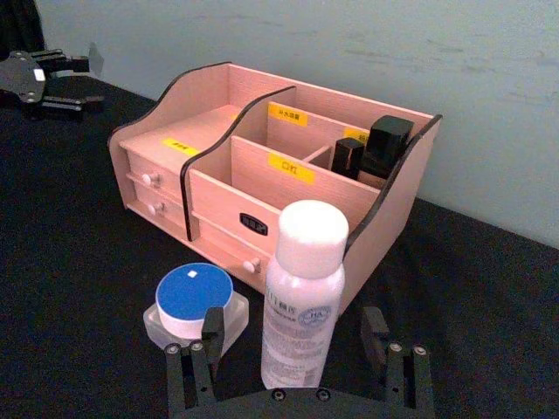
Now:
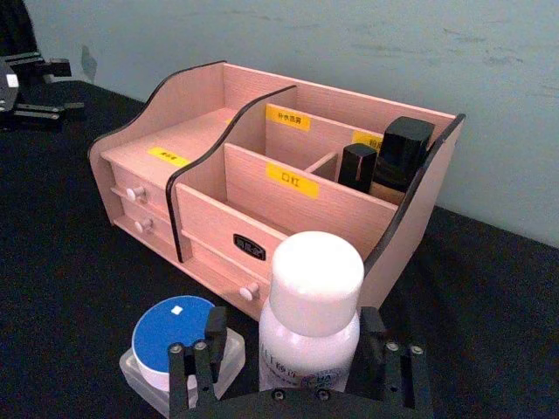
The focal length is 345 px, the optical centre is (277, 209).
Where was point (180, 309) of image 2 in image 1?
[195, 273]
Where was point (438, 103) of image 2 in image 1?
[422, 105]
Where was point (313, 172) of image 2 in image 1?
[309, 161]
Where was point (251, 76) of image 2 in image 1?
[255, 76]
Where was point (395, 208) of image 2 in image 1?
[378, 192]
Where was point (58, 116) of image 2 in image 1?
[80, 108]
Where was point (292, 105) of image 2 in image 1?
[291, 103]
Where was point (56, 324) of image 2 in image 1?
[81, 290]
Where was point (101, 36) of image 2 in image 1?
[109, 34]
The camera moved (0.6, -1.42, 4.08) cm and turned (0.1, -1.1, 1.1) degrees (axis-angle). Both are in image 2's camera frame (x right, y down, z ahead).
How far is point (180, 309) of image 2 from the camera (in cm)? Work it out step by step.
Same point in image 1: (195, 273)
Lens distortion: small
Corrected for the turn = (195, 273) rotated by (-0.1, 1.1, -1.1) degrees = (203, 275)
Parallax in y = 275 - 309 = -34 px
Pixels from centre = 275 - 209 = 66 px
Depth = (focal length * move down - pixels from centre * move ahead) / parallax = (345 * (-1.42) - 66 * 4.08) / (-34) = (-489.9 - 269.28) / (-34) = -759.18 / (-34) = 22.3 cm
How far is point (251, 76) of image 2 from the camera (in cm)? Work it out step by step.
Same point in image 1: (255, 76)
Lens distortion: small
Corrected for the turn = (255, 76) rotated by (-0.1, 1.1, -1.1) degrees = (259, 77)
Parallax in x = 259 - 251 = 8 px, too small to triangulate
Estimated depth: about 39.0 cm
